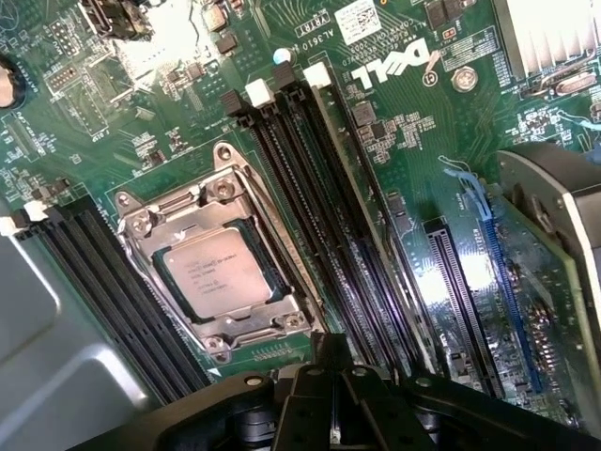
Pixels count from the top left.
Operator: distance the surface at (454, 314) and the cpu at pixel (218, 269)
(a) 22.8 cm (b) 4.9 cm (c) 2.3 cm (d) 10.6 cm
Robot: (d)
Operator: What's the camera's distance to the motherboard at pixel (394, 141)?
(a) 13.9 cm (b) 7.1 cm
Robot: (a)
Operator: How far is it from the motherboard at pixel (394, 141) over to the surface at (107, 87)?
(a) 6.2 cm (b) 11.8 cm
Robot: (b)
